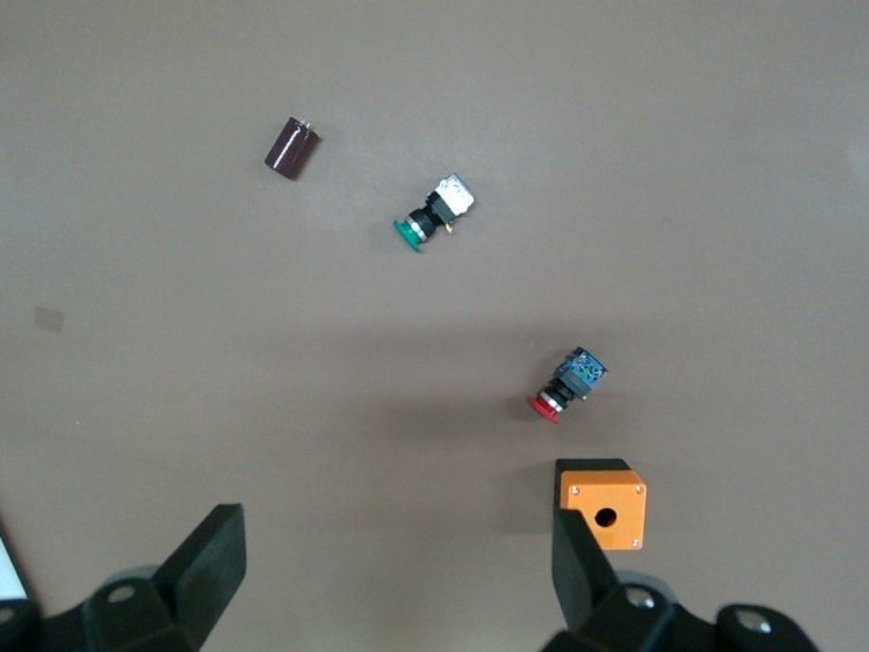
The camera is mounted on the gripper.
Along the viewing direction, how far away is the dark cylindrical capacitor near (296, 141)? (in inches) 19.6 in
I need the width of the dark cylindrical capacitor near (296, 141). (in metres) 0.032 m
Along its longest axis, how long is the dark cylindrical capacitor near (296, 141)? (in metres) 0.054 m
